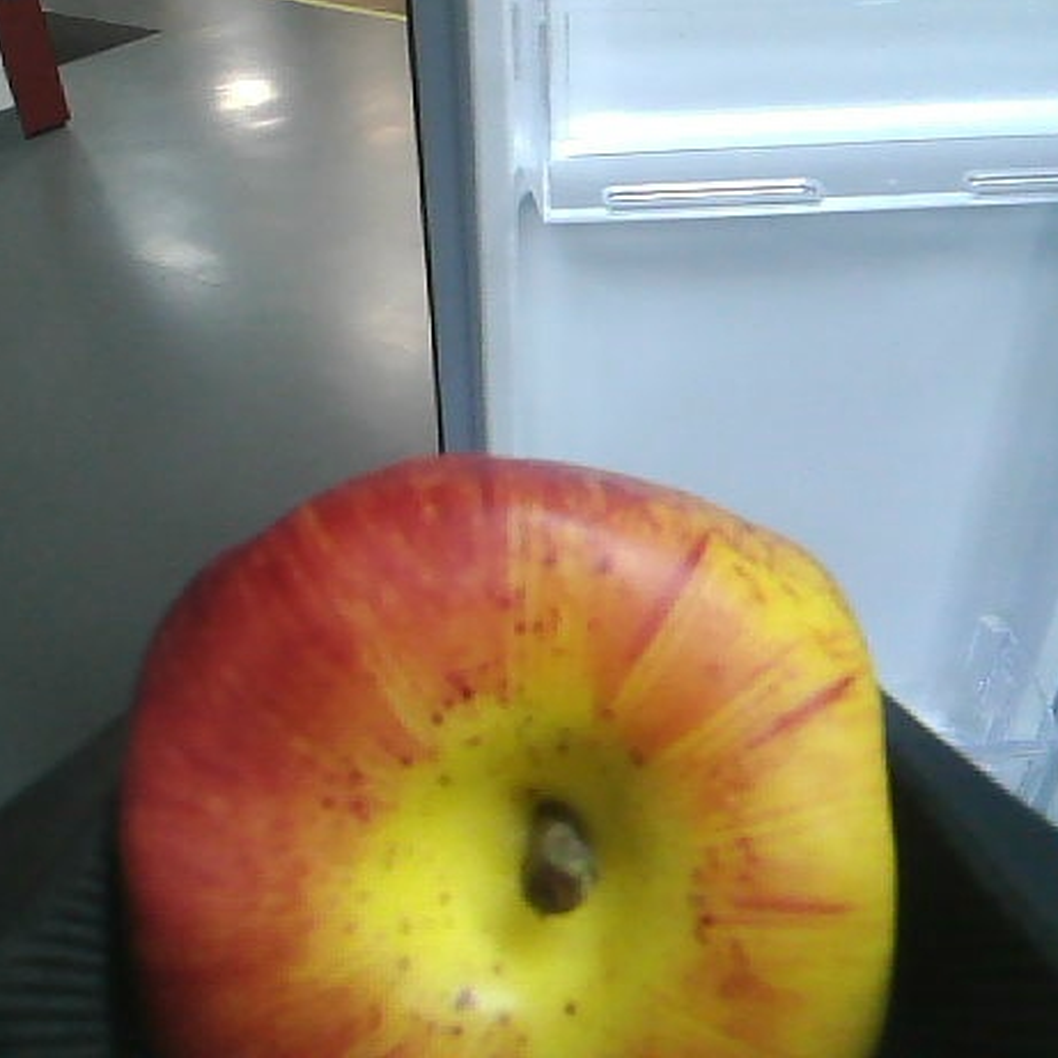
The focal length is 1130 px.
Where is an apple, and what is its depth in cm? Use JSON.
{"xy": [512, 740], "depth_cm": 8.7}
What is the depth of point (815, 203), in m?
0.421
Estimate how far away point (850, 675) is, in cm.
9.1
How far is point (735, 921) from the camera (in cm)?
8.3
